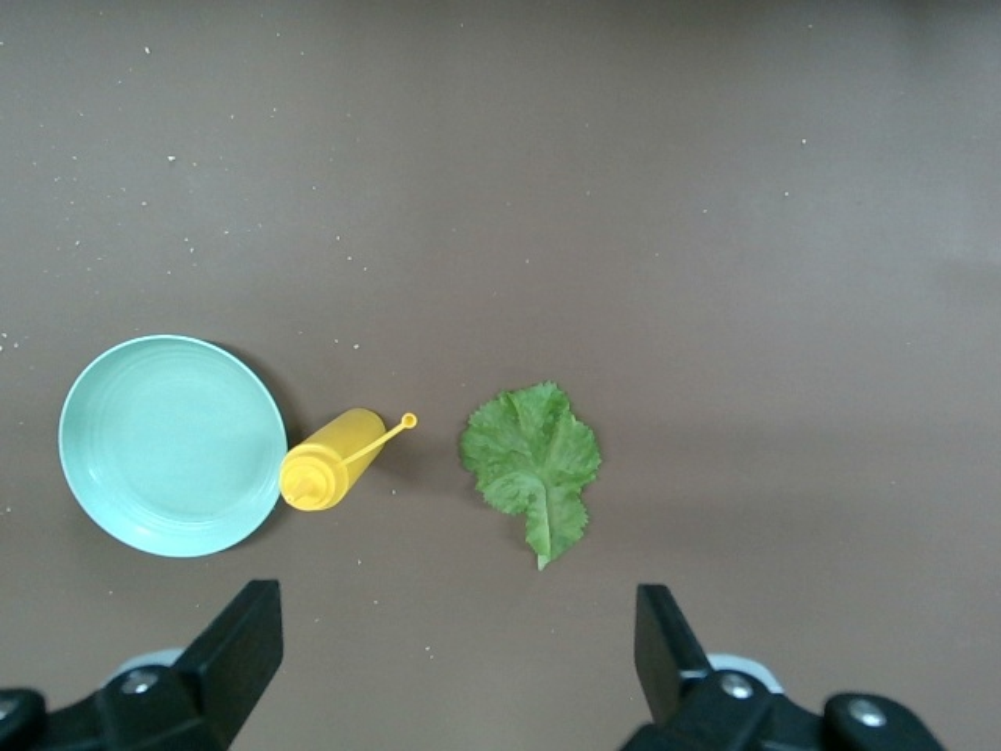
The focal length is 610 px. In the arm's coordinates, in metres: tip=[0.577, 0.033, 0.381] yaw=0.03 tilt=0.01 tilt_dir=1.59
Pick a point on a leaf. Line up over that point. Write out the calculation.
Leaf: pixel (529, 452)
Spot straight below the gripper: (488, 401)
Gap right in the image ≈ 0.036 m
Gap up in the image ≈ -0.046 m
Image right, in the arm's axes = (cos(yaw), sin(yaw)) = (cos(0.03), sin(0.03)) = (1.000, 0.030)
Image up, in the arm's axes = (-sin(yaw), cos(yaw)) = (-0.030, 1.000)
Move = gap right × image right + gap up × image up = 0.036 × (1.000, 0.030) + (-0.046) × (-0.030, 1.000) = (0.037, -0.045) m
Target = tip + move = (0.577, 0.033) + (0.037, -0.045) = (0.614, -0.012) m
Distance to move = √(0.037² + (-0.045)²) = 0.058 m
Lined up before the move (within 0.02 m)? 0.058 ≥ 0.02, so no
